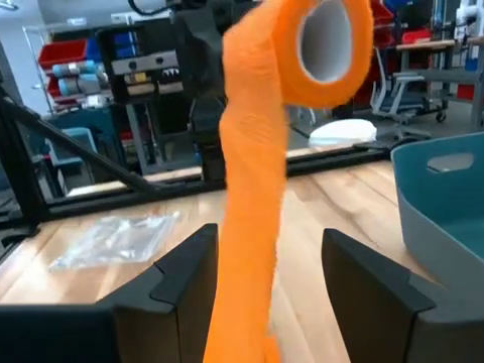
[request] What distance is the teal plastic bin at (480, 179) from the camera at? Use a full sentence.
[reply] The depth of the teal plastic bin is 0.407 m.
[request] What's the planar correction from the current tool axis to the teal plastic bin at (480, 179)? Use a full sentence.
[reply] The in-plane displacement from the gripper axis to the teal plastic bin at (480, 179) amounts to 0.288 m right and 0.084 m down.
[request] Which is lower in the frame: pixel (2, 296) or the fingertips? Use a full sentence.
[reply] In the frame, pixel (2, 296) appears lower than the fingertips.
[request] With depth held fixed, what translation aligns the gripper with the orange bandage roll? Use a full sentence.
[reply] The lateral and vertical move bringing the gripper in line with the orange bandage roll is 0.006 m right and 0.059 m up.
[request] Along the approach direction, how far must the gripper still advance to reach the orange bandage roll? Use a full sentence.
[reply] In the gripper's forward direction, the gap from the tips to the orange bandage roll measures 0.007 m.
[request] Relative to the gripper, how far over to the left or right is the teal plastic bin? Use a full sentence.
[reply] The sideways correction needed to align the end effector with the teal plastic bin is 0.288 m right.
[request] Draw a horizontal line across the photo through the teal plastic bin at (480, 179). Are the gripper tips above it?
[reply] No.
